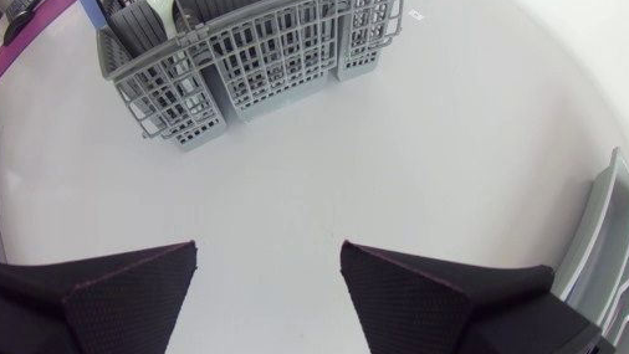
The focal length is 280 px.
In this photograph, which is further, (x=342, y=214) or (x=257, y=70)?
(x=342, y=214)

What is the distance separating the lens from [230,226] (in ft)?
0.701

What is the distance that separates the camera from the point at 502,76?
280 millimetres

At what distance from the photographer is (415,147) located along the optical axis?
242 millimetres

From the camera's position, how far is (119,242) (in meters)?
0.204

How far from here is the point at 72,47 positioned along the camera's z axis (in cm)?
29.6

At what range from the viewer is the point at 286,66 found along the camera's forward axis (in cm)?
21.0

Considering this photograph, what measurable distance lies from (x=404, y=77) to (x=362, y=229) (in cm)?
16.0

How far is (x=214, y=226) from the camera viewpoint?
0.700 feet

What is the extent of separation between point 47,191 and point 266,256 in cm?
27.0

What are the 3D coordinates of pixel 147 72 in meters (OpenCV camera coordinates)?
(-0.104, -0.067, 0.148)

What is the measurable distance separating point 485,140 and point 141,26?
1.095 ft

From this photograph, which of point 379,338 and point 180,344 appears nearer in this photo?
point 379,338

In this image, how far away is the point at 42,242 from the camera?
196mm

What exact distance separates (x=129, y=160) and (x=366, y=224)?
0.735 feet

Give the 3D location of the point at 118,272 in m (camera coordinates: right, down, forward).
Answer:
(-0.048, 0.024, 0.055)

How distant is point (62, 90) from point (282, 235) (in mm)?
370

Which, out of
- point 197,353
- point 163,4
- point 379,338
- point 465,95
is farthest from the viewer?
point 465,95

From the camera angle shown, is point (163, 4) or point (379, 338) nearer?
point (379, 338)

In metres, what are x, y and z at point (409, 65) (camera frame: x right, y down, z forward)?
(0.105, -0.118, 0.275)

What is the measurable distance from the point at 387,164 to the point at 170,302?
7.69 inches

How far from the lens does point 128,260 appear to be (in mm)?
66

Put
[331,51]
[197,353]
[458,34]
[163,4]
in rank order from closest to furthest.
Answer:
[163,4] < [197,353] < [331,51] < [458,34]
